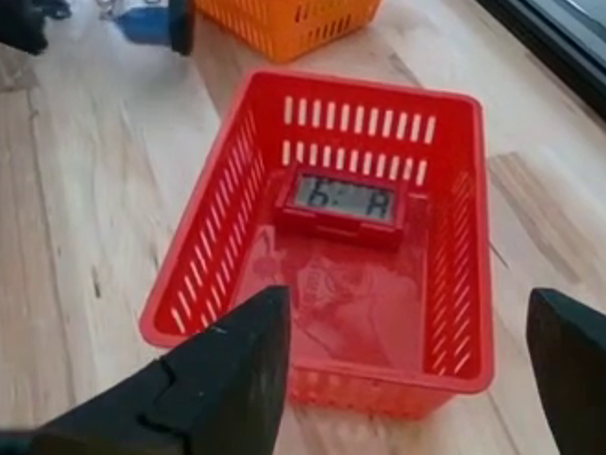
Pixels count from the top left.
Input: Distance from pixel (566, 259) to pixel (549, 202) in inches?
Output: 1.6
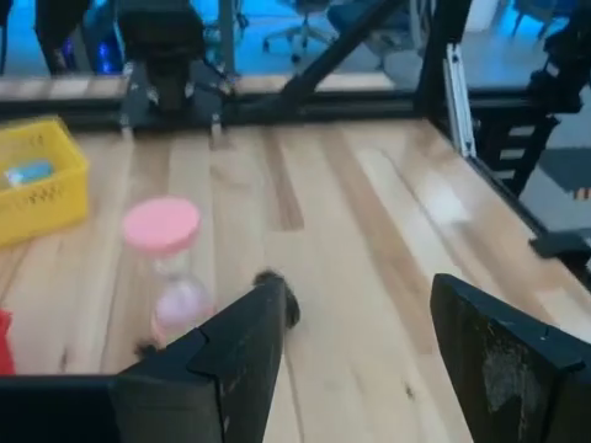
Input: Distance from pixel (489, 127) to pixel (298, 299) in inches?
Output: 18.4
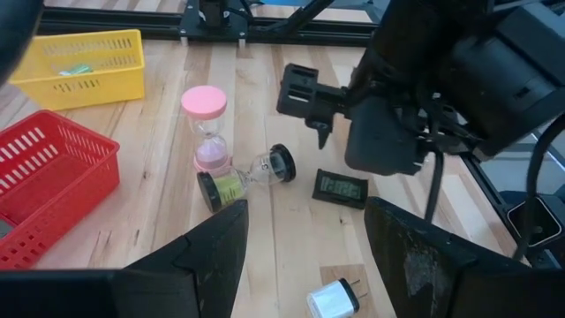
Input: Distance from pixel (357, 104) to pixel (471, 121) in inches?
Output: 3.5
